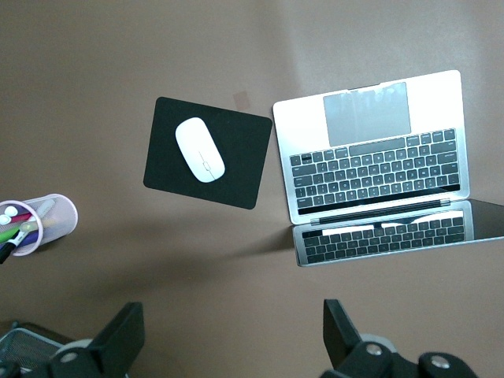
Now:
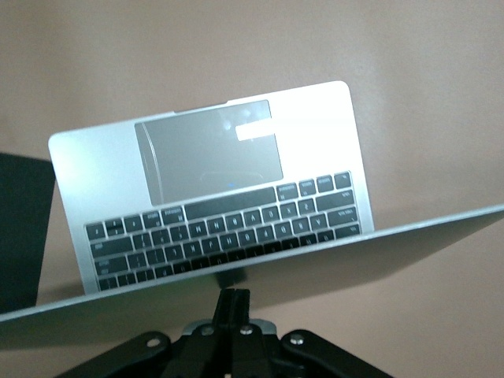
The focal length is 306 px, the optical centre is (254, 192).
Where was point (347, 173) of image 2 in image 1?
[453, 130]
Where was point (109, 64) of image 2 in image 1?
[308, 59]
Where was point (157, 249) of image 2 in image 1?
[330, 172]
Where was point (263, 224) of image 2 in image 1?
[396, 160]
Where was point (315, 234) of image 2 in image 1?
[428, 168]
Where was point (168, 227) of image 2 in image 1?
[338, 159]
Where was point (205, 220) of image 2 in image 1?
[360, 156]
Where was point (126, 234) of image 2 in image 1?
[313, 162]
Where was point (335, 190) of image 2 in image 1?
[444, 140]
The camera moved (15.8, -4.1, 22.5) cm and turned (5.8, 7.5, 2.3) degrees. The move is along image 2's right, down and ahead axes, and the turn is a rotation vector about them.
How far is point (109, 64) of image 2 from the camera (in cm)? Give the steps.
Match in image 1: (308, 59)
Lens distortion: small
Corrected for the turn = (308, 59) rotated by (-5.8, -7.5, -2.3) degrees = (262, 95)
Shift in x = 262 - 109 = 153 px
Pixels from centre = 262 - 254 = 8 px
Depth = (focal length × move right - pixels from centre × move ahead) / shift = (306 × 15.8 - 8 × 22.5) / 153 = (4834.8 - 180) / 153 = 4654.8 / 153 = 30.4 cm
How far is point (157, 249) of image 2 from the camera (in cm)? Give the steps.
Match in image 1: (330, 172)
Lens distortion: small
Corrected for the turn = (330, 172) rotated by (-5.8, -7.5, -2.3) degrees = (288, 201)
Shift in x = 288 - 157 = 131 px
Pixels from centre = 288 - 254 = 34 px
Depth = (focal length × move right - pixels from centre × move ahead) / shift = (306 × 15.8 - 34 × 22.5) / 131 = (4834.8 - 765) / 131 = 4069.8 / 131 = 31.1 cm
